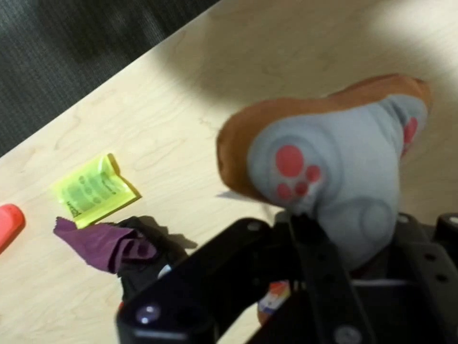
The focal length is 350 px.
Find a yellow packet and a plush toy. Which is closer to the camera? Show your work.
Yellow packet: pixel (92, 191), depth ~ 39.1 cm
Plush toy: pixel (311, 151), depth ~ 11.0 cm
Comparison: 11.0 < 39.1
Answer: plush toy
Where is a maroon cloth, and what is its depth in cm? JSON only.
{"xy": [105, 244], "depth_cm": 35.2}
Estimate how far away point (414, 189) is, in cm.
33.0
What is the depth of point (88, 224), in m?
0.420
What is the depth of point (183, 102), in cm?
35.6
